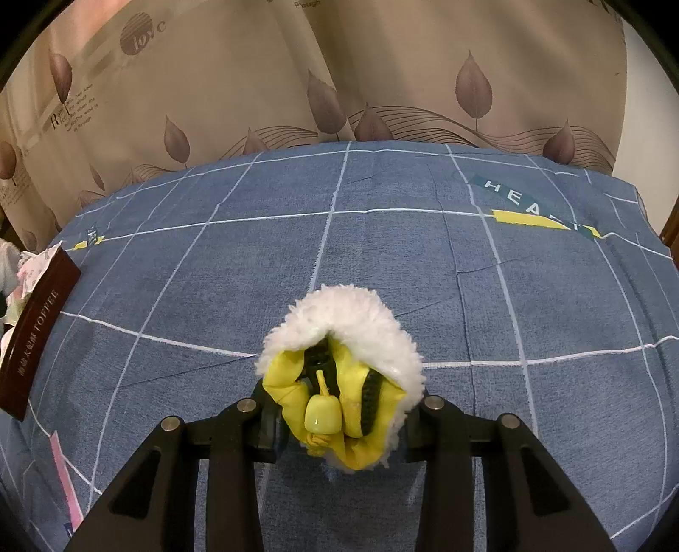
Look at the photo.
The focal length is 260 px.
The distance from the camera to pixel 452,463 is 5 centimetres.
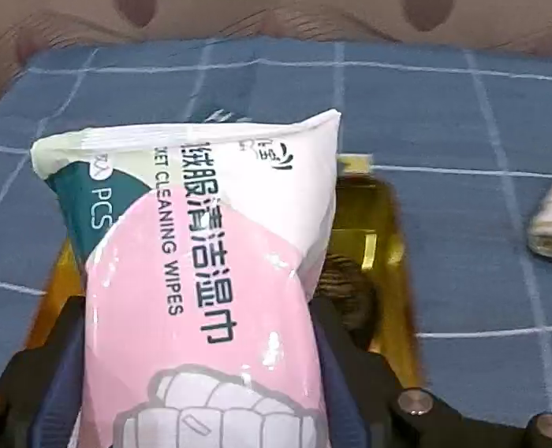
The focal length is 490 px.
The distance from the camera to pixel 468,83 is 38 centimetres.
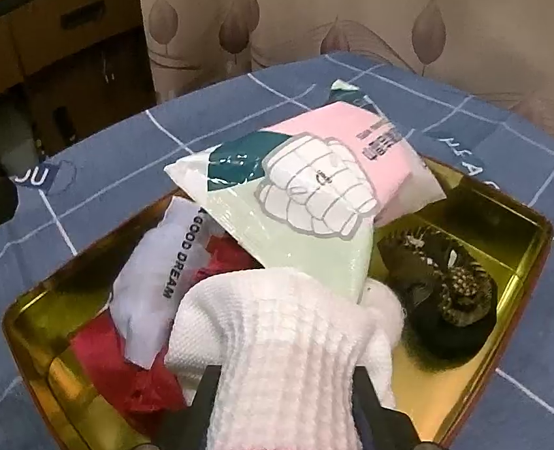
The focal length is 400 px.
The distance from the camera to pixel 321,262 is 14 centimetres.
